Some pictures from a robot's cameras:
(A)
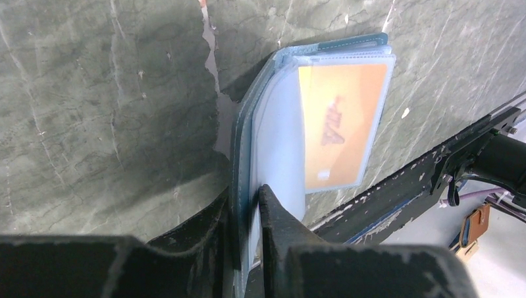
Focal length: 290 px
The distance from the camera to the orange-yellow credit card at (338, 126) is 17.7 cm.
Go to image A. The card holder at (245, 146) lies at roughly 12.3 cm from the camera.
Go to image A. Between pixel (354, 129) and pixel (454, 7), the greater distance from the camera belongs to pixel (454, 7).
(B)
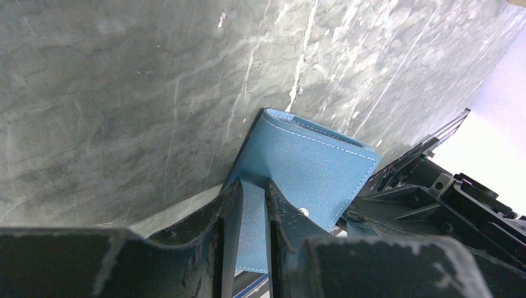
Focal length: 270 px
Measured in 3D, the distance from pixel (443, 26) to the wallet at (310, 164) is 19.2 cm.
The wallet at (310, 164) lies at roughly 14.7 cm from the camera.
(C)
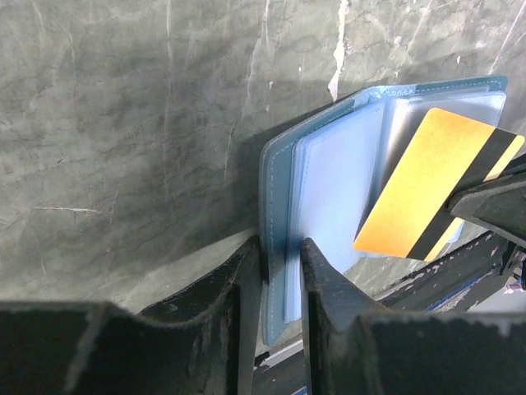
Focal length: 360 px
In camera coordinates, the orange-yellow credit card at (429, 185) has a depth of 16.9 cm.
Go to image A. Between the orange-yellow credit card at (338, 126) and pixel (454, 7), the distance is 14.1 cm.
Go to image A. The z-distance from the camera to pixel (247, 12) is 12.6 cm.
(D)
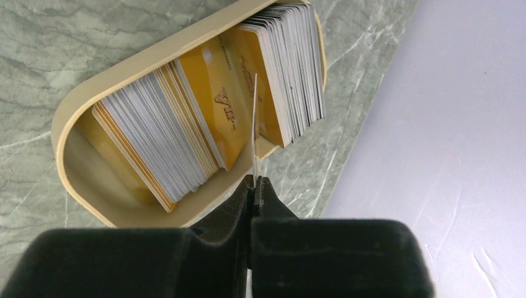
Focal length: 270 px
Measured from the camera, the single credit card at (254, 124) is 19.7 cm away.
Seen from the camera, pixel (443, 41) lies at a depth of 39.9 cm.
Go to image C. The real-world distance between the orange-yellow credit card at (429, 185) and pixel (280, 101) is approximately 8.8 cm.
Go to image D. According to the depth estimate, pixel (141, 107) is 15.6 cm from the camera.
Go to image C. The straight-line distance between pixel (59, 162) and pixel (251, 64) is 6.8 cm.
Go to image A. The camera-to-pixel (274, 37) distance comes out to 14.0 cm.
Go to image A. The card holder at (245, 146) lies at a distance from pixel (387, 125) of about 16.6 cm.
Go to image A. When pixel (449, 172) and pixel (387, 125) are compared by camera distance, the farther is pixel (449, 172).
